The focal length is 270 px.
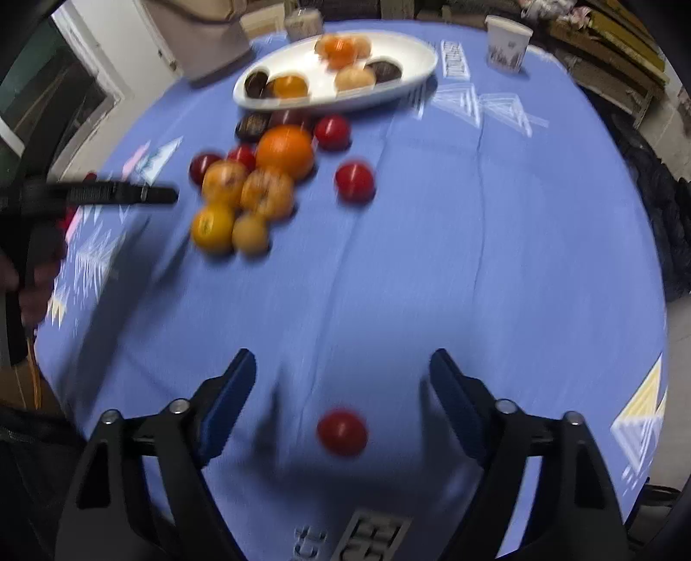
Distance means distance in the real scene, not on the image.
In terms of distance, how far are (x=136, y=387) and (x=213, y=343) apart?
0.100 metres

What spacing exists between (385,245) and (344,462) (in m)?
0.141

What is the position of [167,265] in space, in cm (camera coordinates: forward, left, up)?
(20.7, 16.0, 1.8)

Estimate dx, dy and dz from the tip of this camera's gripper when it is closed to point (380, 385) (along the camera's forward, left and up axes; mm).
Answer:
(15, -22, -21)

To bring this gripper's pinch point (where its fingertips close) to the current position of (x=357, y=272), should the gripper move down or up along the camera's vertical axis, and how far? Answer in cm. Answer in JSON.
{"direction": "up", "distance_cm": 4.4}

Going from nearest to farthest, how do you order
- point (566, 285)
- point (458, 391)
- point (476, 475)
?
1. point (458, 391)
2. point (476, 475)
3. point (566, 285)

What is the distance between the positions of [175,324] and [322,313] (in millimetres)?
124

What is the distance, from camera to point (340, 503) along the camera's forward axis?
0.391 ft

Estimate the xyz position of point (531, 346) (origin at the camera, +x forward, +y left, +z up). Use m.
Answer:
(0.132, -0.120, -0.039)

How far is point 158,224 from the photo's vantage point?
0.757 ft

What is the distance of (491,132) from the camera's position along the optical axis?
19.8 centimetres

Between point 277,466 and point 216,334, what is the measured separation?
100mm

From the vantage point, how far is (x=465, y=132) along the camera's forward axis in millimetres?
202

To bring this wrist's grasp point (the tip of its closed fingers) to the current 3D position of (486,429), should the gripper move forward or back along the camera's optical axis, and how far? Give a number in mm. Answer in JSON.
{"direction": "back", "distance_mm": 66}

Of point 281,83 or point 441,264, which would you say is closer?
point 441,264

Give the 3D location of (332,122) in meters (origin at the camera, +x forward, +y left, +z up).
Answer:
(0.196, 0.007, 0.138)

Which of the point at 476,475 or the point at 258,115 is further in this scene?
the point at 258,115

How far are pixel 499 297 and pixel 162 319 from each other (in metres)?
0.256

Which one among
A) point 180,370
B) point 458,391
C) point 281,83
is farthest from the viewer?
point 281,83

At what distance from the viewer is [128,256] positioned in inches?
8.90

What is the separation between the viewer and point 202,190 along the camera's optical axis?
0.192 meters

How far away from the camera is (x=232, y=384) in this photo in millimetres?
87

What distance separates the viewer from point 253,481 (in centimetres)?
13.1

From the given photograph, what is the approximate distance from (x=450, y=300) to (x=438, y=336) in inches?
0.92

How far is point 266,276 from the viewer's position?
0.182m

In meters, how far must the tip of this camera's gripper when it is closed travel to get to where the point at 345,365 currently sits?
0.025

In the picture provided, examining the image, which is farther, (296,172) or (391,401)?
(296,172)
